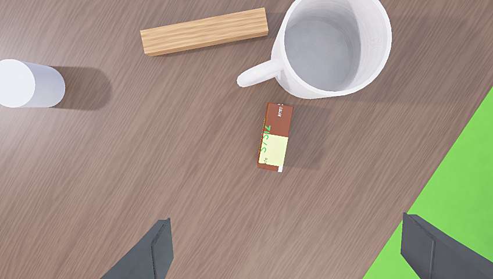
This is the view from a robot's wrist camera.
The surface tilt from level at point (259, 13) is 0 deg.
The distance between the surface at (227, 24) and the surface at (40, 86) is 18 cm.
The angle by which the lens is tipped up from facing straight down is 6 deg.
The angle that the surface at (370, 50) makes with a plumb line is 0 deg.
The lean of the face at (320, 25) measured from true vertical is 90 deg.
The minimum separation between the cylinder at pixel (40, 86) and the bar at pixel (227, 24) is 9 cm.
